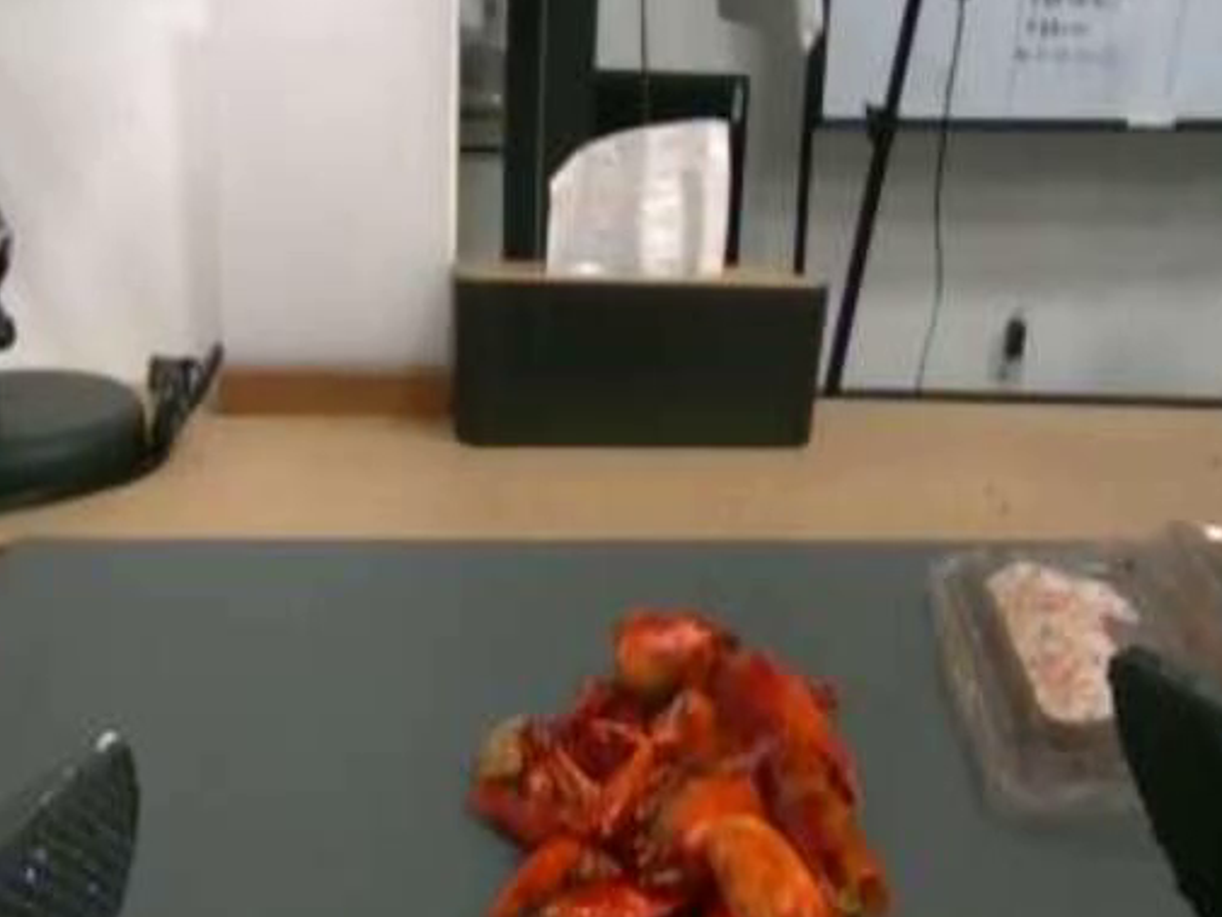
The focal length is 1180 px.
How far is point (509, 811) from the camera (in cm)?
37.5
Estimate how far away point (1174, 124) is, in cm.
257.6
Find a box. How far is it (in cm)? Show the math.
Position in the image: (562, 359)
Edge pixels: (453, 353), (816, 358)
Span in the image = sqrt((816 - 453)^2 + (358 - 353)^2) = 363 px
True span ≈ 22.5 cm
Depth = focal length * true span / span in the image = 1180 * 22.5 / 363 = 73.1 cm
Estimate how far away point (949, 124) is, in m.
2.545
